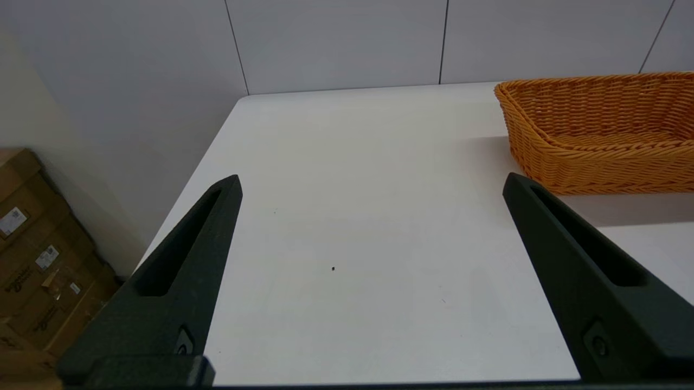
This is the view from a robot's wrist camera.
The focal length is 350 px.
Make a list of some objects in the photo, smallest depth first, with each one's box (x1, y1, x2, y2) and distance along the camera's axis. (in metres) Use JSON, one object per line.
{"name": "brown wicker basket", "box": [494, 73, 694, 194], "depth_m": 0.515}
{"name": "brown cardboard box", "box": [0, 148, 41, 201], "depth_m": 0.757}
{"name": "brown cardboard box", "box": [0, 197, 69, 283], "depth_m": 0.761}
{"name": "brown cardboard box", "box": [0, 173, 60, 251], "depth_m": 0.780}
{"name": "brown cardboard box", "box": [0, 289, 68, 350], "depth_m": 0.819}
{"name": "brown cardboard box", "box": [0, 217, 94, 316], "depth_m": 0.902}
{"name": "brown cardboard box", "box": [42, 253, 102, 313], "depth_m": 0.905}

